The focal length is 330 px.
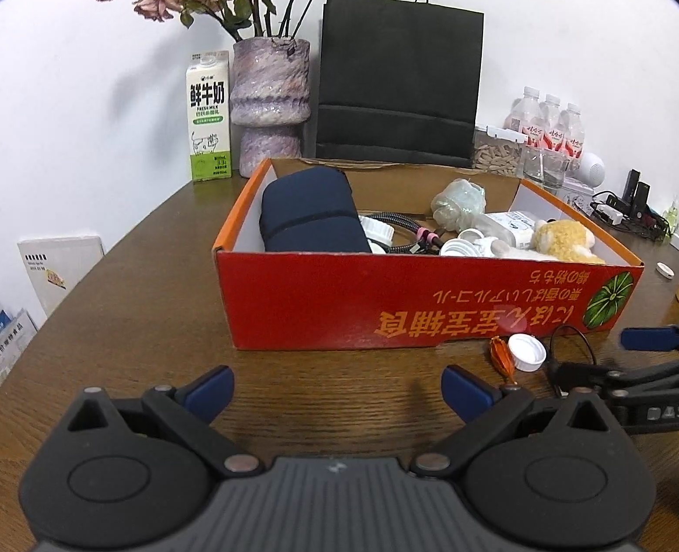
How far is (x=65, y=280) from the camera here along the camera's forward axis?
2.454ft

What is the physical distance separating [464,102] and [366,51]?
0.174 meters

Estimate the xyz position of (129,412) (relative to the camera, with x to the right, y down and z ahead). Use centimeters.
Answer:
(-6.5, 4.1, 7.9)

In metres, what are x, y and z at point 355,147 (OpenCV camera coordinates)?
(0.026, -0.205, 0.494)

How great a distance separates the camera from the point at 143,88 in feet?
1.690

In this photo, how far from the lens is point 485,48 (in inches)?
18.98

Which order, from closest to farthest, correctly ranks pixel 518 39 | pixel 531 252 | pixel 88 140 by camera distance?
1. pixel 531 252
2. pixel 518 39
3. pixel 88 140

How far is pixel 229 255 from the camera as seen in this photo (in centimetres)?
15.6

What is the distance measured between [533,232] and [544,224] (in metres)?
0.018

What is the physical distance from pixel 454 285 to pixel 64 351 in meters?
0.277

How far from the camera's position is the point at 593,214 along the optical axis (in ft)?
1.780

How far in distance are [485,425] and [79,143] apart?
903 mm

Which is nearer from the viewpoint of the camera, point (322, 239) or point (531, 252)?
point (322, 239)

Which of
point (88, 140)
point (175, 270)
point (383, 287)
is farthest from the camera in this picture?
point (88, 140)

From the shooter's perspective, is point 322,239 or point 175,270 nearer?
point 322,239

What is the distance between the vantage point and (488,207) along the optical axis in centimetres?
39.9

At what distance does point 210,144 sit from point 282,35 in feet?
0.730

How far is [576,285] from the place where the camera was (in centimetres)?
18.6

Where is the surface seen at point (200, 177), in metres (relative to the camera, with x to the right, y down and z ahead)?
(-0.246, -0.177, 0.527)

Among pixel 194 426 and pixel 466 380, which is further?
pixel 466 380

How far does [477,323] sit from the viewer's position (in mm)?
197

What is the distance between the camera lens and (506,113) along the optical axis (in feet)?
1.819

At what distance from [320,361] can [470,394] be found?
10.5 centimetres
